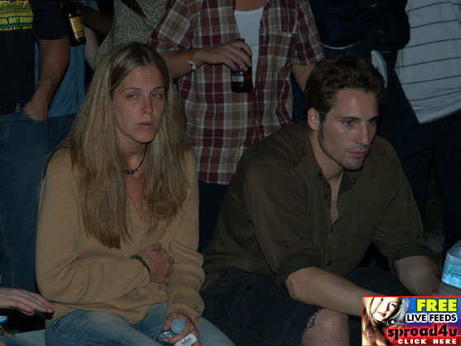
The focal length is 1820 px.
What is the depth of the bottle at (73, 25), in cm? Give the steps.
Opposite edges: (68, 0), (79, 45)
Real size ~ 18.8 cm
Size in the image = sqrt((79 - 68)**2 + (45 - 0)**2) = 46 px
Depth = focal length * real size / size in the image = 1820 * 18.8 / 46 = 743.8 cm
